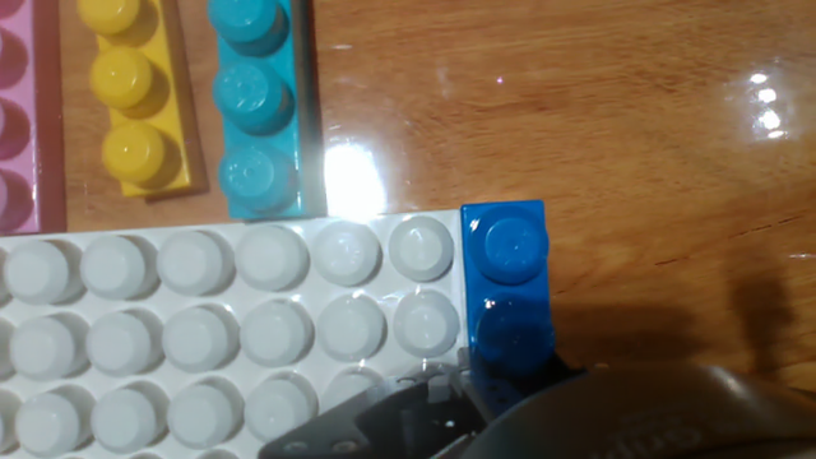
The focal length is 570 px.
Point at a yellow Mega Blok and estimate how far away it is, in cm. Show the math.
Pixel: (140, 80)
Edge pixels: (101, 101), (189, 86)
Size in pixels = sqrt((189 - 101)**2 + (101 - 86)**2) = 89 px
True size ~ 4.0 cm
Depth = focal length * true size / size in pixels = 570 * 4.0 / 89 = 25.6 cm
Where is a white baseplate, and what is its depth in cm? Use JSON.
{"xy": [335, 364], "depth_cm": 21.0}
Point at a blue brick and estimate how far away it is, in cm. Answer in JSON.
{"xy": [264, 87], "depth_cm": 21.9}
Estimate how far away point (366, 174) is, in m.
0.273
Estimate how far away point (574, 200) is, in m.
0.271
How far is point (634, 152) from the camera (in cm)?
27.2
